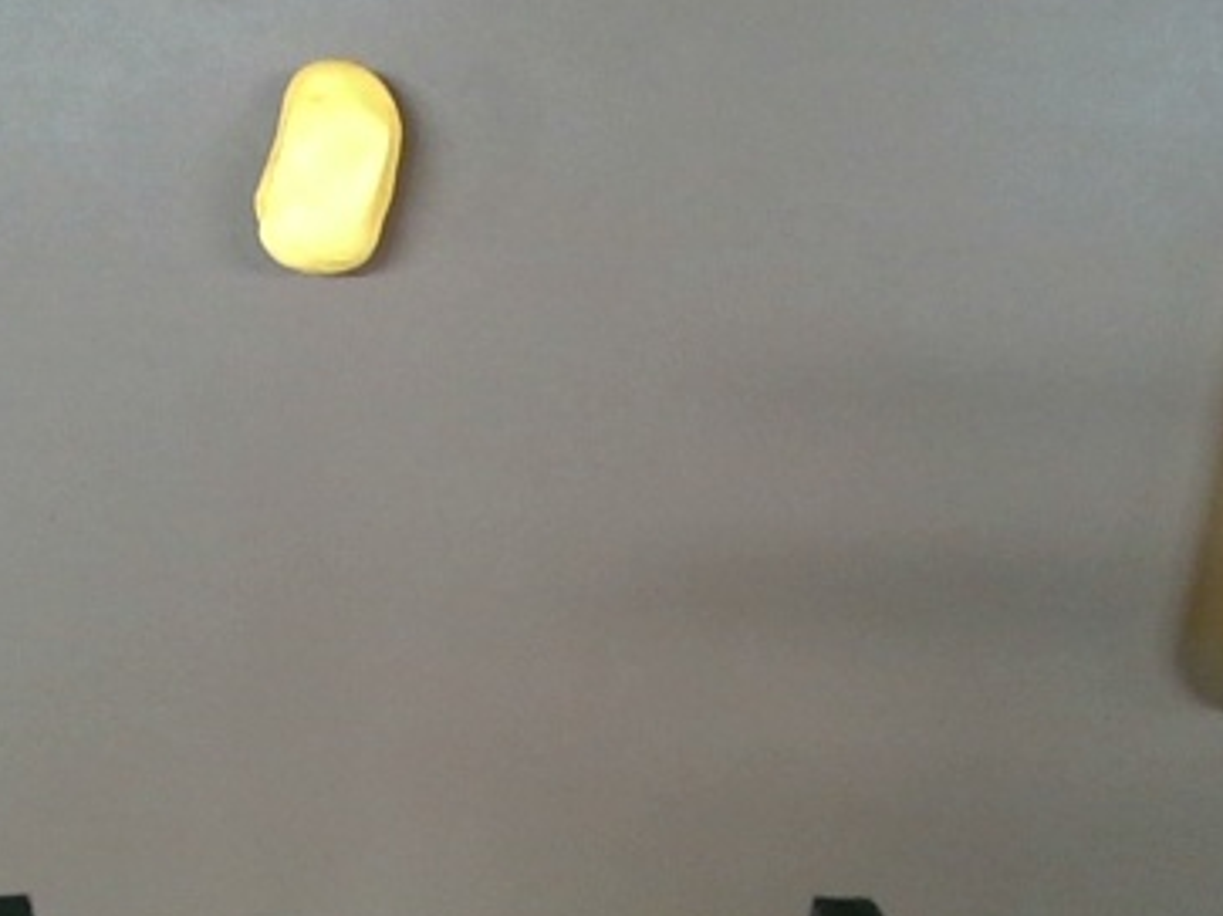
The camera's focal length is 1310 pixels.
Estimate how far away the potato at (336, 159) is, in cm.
56.6
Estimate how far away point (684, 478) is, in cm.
63.9
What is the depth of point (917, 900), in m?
0.68
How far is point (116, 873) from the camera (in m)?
0.70
